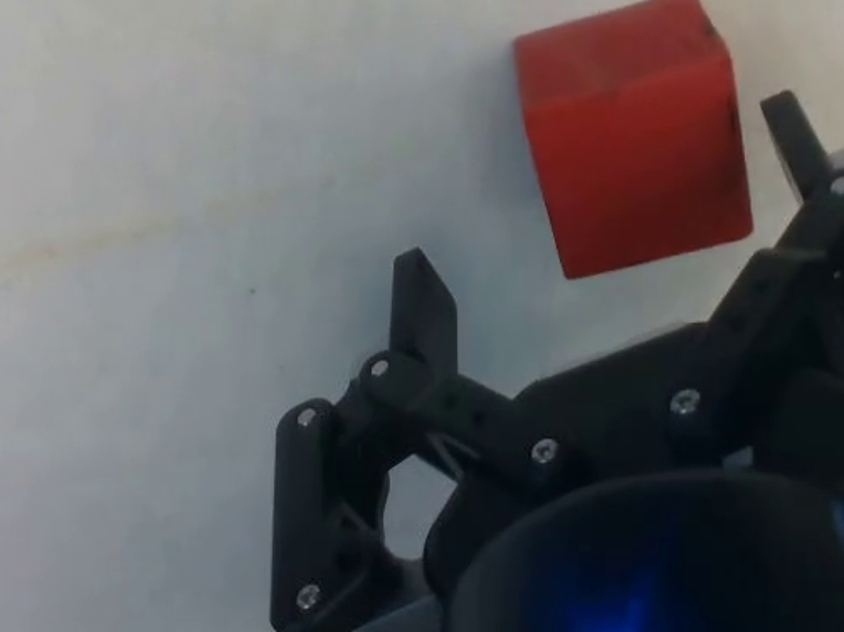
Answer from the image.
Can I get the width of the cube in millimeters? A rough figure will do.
48
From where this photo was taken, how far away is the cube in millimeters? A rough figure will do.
239
